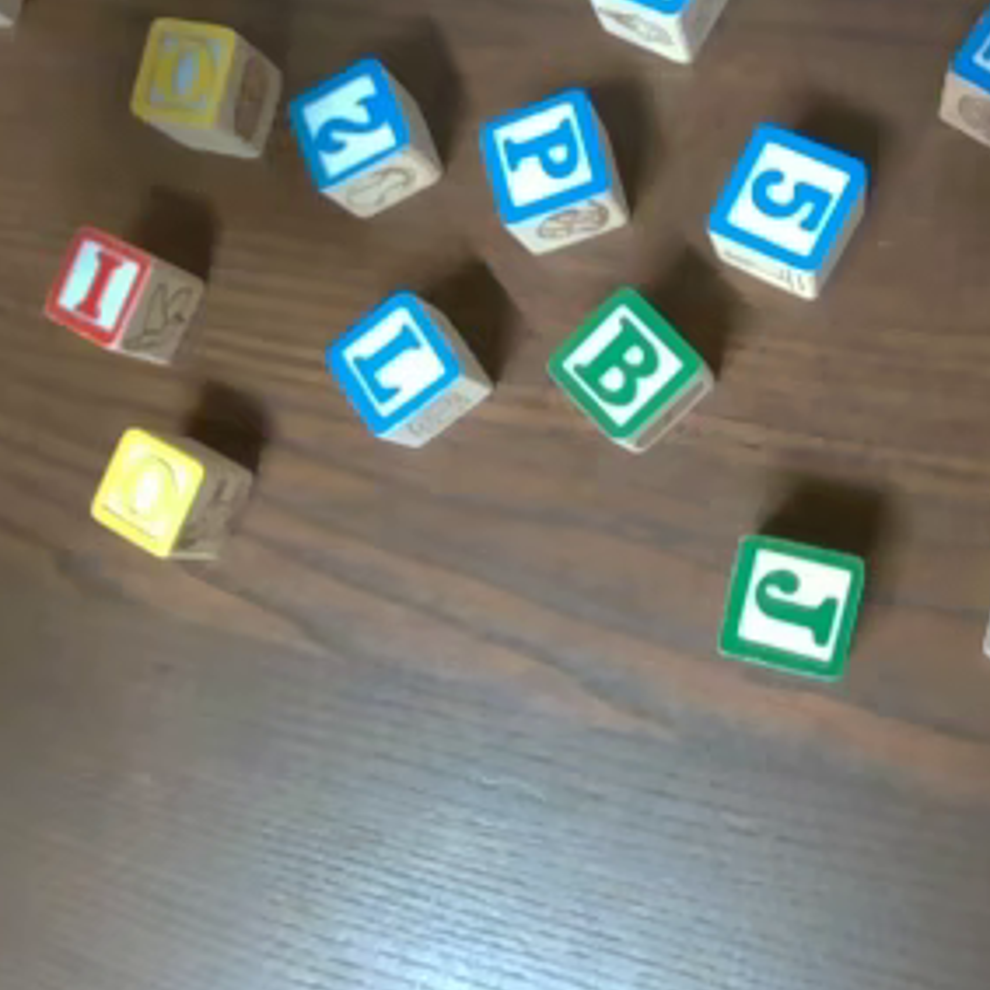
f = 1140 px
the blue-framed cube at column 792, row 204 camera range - 28 centimetres
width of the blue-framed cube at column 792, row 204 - 3 centimetres
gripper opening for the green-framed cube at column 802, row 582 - 3 centimetres
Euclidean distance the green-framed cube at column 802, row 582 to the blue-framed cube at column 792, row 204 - 9 centimetres
